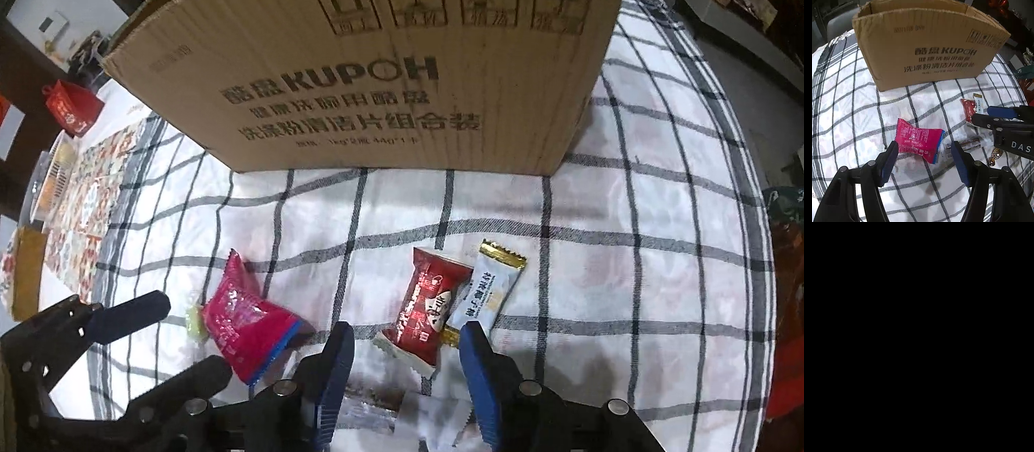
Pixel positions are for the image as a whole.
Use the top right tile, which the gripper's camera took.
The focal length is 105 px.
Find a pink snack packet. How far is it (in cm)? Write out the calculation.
Pixel: (918, 140)
Endpoints: (895, 135), (938, 147)
Size in the image = √((938 - 895)² + (147 - 135)²) = 45 px
Physical size ≈ 7.1 cm
Depth = focal length · physical size / size in the image = 105 · 7.1 / 45 = 16.6 cm
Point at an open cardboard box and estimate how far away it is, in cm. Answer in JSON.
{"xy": [926, 51], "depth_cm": 12.2}
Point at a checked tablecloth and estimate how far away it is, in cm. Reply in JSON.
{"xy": [845, 109], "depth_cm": 17.5}
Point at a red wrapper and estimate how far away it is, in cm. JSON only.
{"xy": [968, 108], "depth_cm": 18.9}
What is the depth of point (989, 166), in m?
0.175
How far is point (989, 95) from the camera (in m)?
0.226
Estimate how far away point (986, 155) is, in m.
0.181
